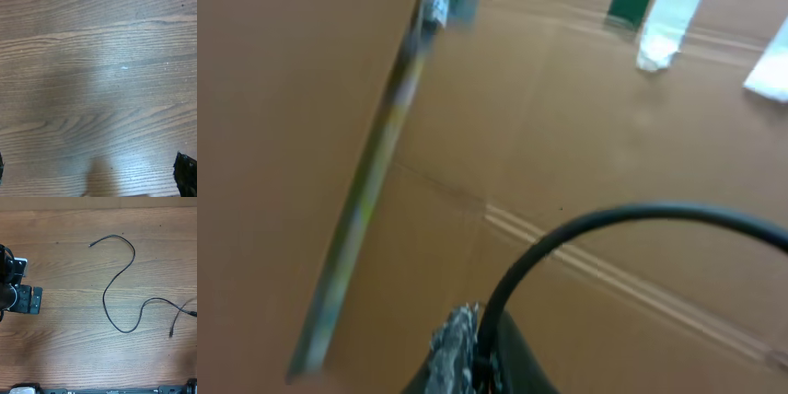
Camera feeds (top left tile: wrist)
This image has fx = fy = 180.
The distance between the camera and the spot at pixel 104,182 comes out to 37cm.
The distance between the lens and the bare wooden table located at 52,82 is 34cm.
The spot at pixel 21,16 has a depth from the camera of 32cm.
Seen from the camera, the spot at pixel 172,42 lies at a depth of 33cm.
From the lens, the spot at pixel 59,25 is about 32cm away.
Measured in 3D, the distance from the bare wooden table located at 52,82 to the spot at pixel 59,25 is 11cm.
